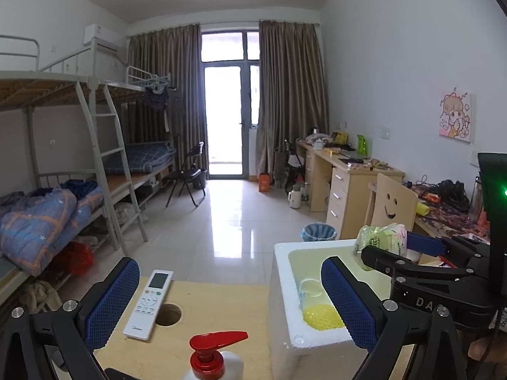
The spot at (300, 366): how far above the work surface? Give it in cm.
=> 12.6
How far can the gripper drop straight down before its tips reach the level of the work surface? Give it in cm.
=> 26.2
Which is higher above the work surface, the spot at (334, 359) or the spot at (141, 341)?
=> spot at (334, 359)
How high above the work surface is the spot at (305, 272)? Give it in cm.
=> 12.1
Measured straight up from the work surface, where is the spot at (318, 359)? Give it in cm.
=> 13.7
